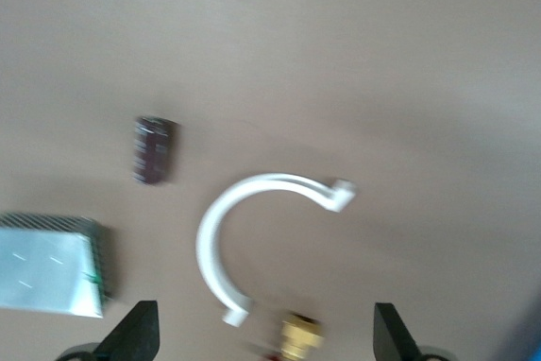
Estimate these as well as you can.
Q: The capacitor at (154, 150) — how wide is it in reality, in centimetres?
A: 3.9
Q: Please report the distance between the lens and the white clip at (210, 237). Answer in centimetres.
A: 37.4
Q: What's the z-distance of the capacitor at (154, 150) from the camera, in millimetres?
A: 347
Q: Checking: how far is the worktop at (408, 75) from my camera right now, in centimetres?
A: 32.4
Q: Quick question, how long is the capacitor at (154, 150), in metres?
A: 0.065
